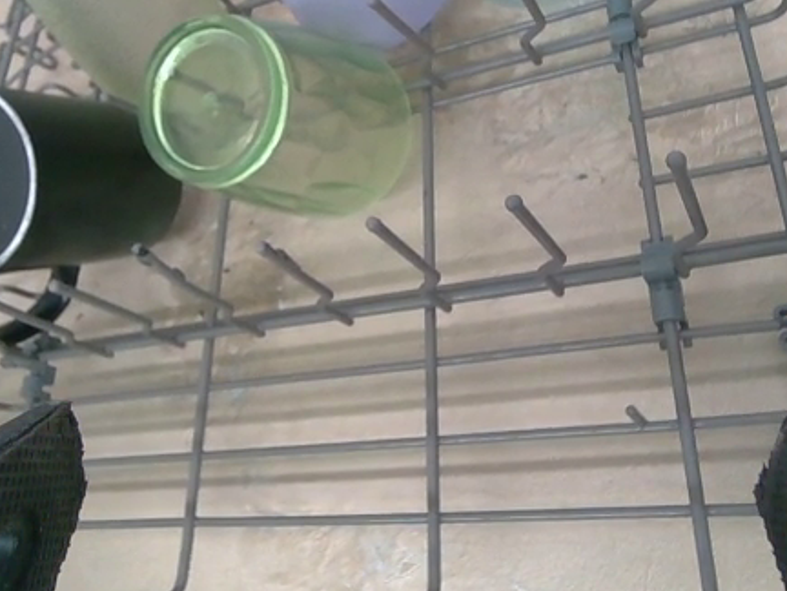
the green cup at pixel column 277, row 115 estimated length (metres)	0.110
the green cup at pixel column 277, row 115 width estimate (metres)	0.067
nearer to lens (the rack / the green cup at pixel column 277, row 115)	green cup
